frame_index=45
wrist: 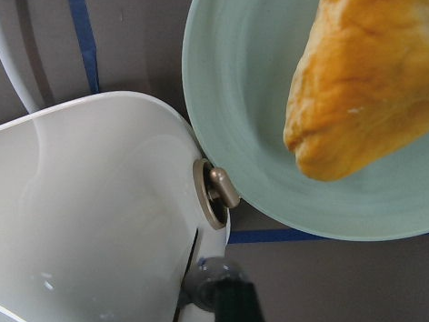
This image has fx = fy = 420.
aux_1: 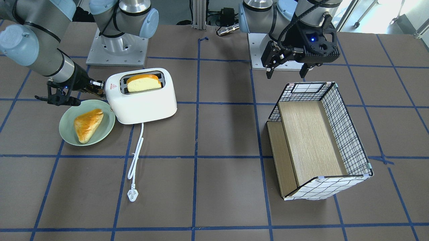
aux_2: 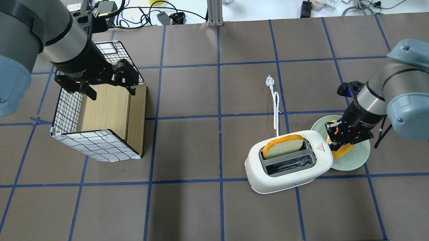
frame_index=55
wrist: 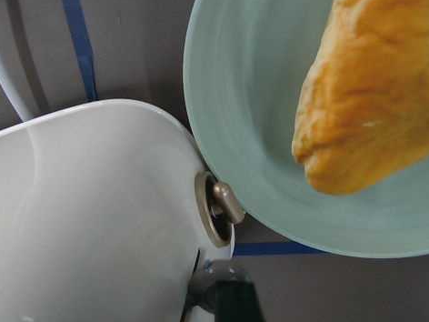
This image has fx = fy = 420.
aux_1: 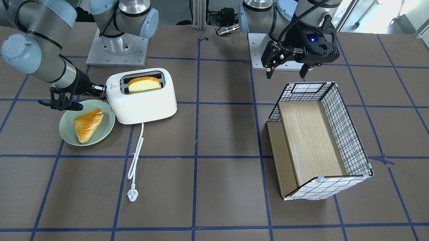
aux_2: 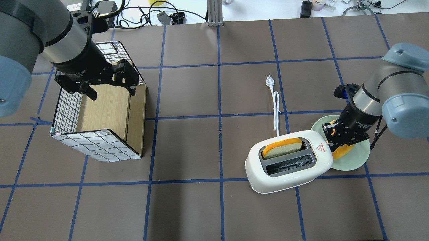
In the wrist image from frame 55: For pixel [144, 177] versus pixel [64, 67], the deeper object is pixel [64, 67].
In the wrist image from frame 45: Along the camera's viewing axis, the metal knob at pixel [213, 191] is twenty-two centimetres out.
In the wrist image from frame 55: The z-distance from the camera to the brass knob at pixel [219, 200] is twenty-one centimetres.
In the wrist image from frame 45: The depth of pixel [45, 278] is thirteen centimetres.
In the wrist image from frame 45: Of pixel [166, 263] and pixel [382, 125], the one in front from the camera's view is pixel [166, 263].
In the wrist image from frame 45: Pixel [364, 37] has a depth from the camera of eighteen centimetres.
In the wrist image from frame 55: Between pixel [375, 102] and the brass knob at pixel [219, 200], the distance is eight centimetres.
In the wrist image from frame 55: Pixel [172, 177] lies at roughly nineteen centimetres from the camera.
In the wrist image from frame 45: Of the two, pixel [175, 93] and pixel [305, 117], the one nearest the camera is pixel [305, 117].
